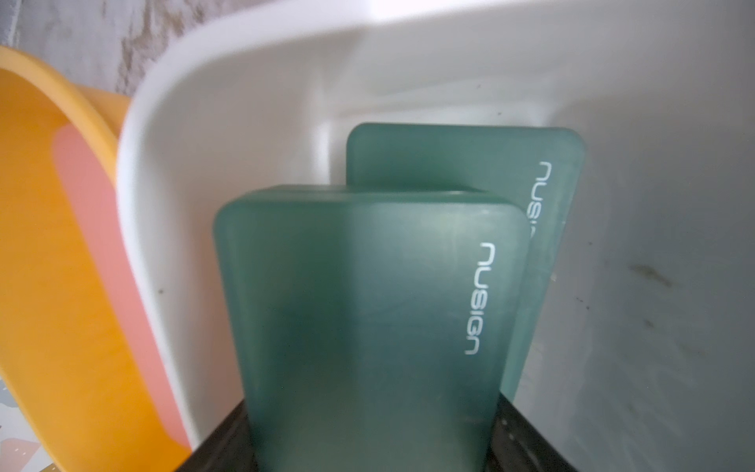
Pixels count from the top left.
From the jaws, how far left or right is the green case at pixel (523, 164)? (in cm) 4.6 right
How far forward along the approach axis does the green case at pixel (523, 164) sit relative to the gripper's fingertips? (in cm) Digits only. 2.1
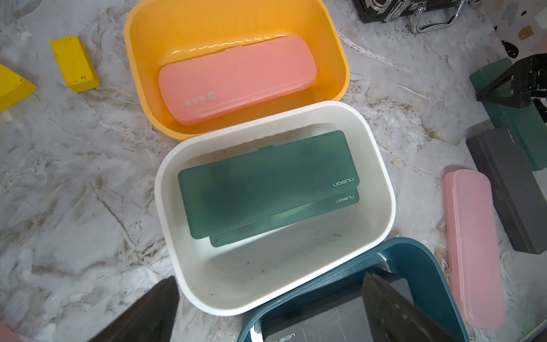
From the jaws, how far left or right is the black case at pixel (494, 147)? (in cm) 37.3 right
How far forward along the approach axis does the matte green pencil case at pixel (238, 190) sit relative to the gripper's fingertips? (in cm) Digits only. 11.2
